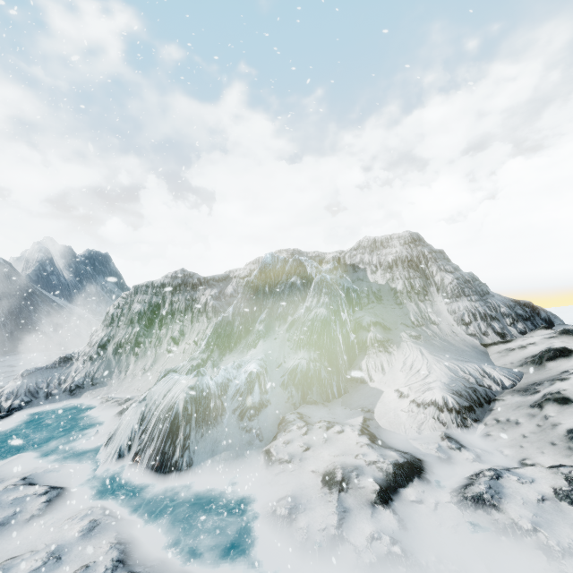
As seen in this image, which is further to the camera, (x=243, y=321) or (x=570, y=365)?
(x=243, y=321)

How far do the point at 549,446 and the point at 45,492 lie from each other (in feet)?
28.7

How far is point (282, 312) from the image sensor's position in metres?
11.4

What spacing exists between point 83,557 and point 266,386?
4.72 metres

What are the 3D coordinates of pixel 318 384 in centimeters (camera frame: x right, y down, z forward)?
(91, 280, 819)

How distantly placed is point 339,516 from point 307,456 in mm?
1474

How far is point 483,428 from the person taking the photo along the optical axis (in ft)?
19.4

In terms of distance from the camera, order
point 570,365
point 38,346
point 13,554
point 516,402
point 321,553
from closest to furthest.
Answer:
1. point 321,553
2. point 13,554
3. point 516,402
4. point 570,365
5. point 38,346

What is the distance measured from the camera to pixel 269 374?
8.41 m

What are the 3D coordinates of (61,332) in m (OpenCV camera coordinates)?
(-23.49, 4.81, 29.89)

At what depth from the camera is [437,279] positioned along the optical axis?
472 inches

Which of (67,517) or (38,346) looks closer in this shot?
(67,517)

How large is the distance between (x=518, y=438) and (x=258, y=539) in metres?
4.87

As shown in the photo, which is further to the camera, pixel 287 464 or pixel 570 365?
pixel 570 365

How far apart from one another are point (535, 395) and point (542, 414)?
61 centimetres

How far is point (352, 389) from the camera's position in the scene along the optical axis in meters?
8.39

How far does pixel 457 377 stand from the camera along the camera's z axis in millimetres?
7289

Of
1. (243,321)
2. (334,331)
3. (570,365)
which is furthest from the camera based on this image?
(243,321)

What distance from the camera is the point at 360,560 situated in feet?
11.4

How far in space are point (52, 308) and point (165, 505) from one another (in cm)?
3623

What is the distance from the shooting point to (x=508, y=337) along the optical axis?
9.76 metres

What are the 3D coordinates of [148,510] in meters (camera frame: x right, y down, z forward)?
(-2.40, 3.88, 4.96)

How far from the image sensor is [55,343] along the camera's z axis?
91.9ft
